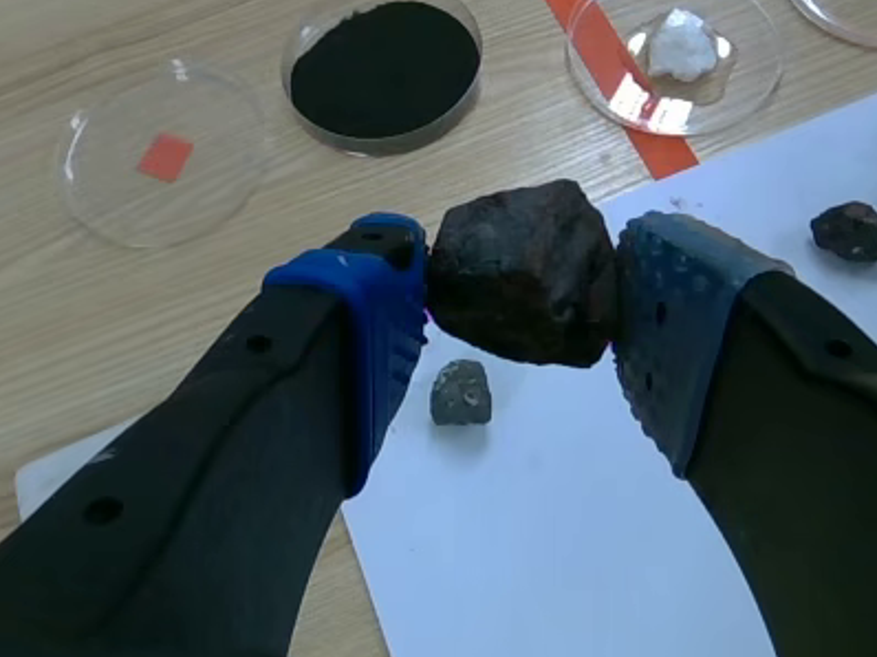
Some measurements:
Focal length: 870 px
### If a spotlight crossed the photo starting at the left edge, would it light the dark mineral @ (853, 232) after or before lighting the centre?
after

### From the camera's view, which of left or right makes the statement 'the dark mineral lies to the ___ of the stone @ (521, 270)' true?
right

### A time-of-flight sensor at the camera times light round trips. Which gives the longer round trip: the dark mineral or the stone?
the dark mineral

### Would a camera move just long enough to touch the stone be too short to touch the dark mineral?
yes

